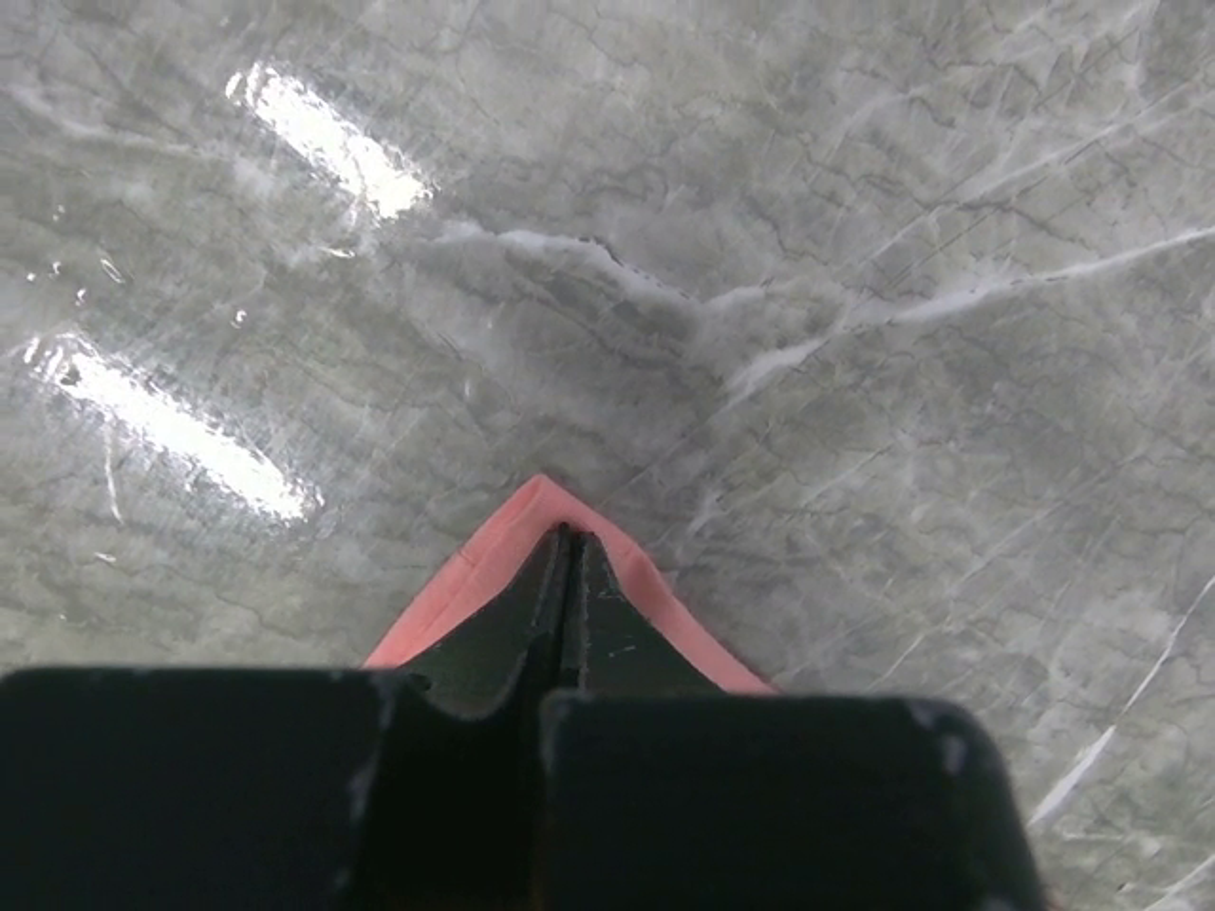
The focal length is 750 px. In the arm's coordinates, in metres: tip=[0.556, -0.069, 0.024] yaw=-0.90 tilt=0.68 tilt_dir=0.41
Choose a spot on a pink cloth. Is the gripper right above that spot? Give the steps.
Pink cloth: pixel (483, 568)
Spot straight below the gripper: (570, 538)
Error right in the image: about -0.018 m
Error up in the image: about -0.005 m
Image right, in the arm's axes = (cos(yaw), sin(yaw)) = (cos(-0.90), sin(-0.90)) = (0.622, -0.783)
Image up, in the arm's axes = (-sin(yaw), cos(yaw)) = (0.783, 0.622)
Move = error right * image right + error up * image up = -0.018 * (0.622, -0.783) + (-0.005) * (0.783, 0.622) = (-0.015, 0.011) m
Target = tip + move = (0.556, -0.069) + (-0.015, 0.011) = (0.541, -0.058) m
Length of the move = sqrt((-0.015)^2 + 0.011^2) = 0.019 m
Lined up (within 0.02 m)? 0.019 < 0.02, so yes
